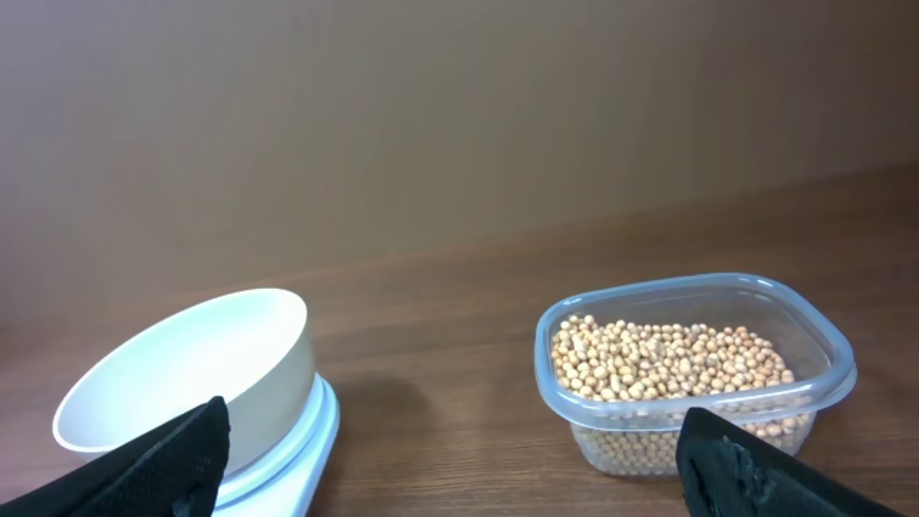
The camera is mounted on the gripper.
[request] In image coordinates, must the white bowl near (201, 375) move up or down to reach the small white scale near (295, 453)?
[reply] down
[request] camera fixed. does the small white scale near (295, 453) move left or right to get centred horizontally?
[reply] right
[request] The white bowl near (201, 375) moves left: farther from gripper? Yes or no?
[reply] yes
